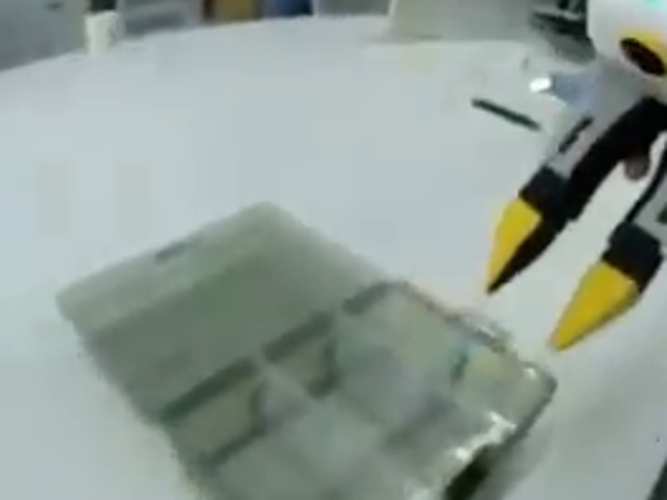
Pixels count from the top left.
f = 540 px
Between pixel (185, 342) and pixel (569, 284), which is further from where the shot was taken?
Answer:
pixel (569, 284)
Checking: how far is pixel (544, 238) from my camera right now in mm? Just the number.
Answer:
252
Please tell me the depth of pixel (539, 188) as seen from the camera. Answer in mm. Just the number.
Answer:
246
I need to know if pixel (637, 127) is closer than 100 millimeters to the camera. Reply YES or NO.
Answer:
NO
